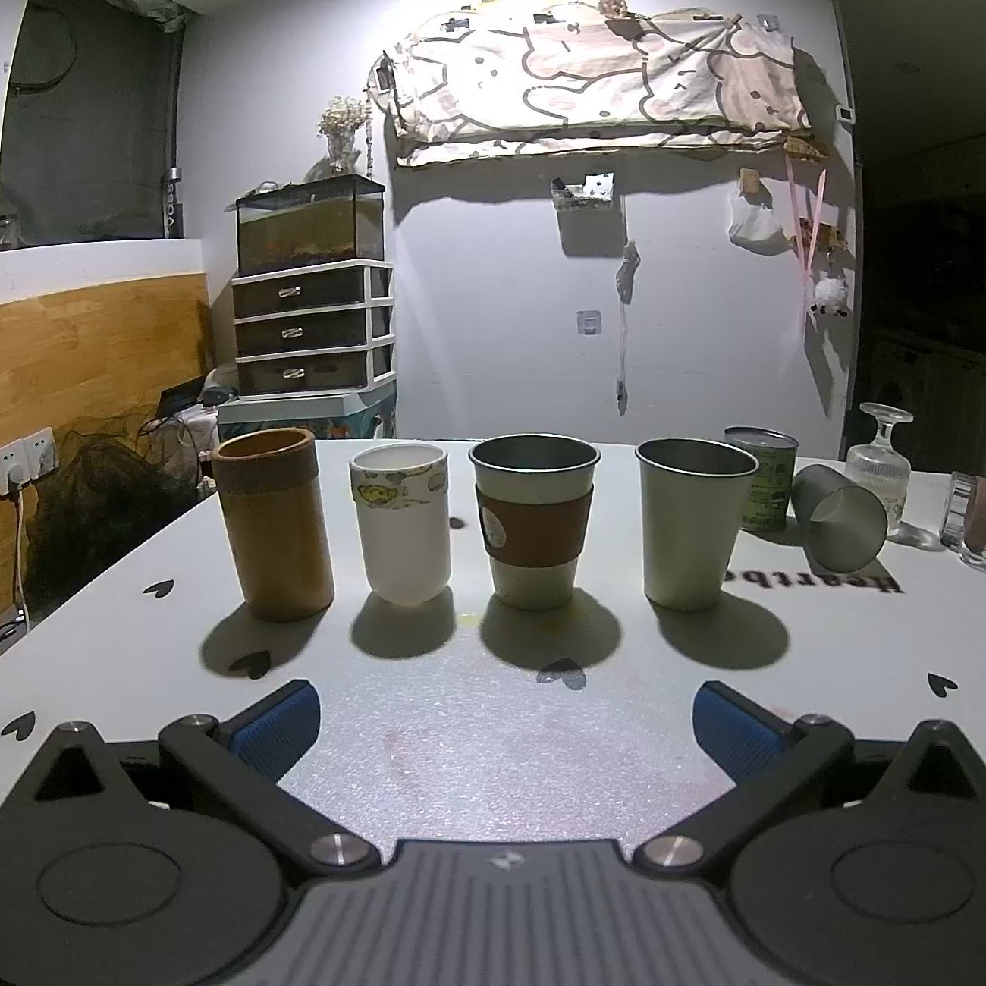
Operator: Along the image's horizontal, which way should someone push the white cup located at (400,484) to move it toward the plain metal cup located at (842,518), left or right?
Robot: right
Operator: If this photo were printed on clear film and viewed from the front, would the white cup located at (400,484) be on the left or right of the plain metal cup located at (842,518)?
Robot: left
